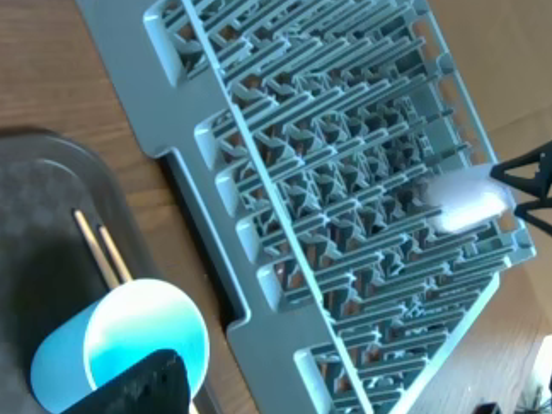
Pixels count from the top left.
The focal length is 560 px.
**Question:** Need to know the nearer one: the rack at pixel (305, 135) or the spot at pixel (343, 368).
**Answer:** the spot at pixel (343, 368)

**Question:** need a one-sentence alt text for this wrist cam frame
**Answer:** A grey plastic dish rack on a wooden surface beside a dark tray and a light blue cup, seen from a robot's wrist camera.

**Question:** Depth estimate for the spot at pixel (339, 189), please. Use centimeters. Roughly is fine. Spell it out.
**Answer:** sixty-one centimetres

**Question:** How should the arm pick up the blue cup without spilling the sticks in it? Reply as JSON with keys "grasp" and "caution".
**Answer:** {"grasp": "close gently around the cup's outer wall", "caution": "lift slowly and bring it upright so the sticks don't slide out"}

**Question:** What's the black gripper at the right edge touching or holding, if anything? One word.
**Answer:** Unclear

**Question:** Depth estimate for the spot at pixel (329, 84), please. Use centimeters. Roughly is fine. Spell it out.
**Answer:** sixty-eight centimetres

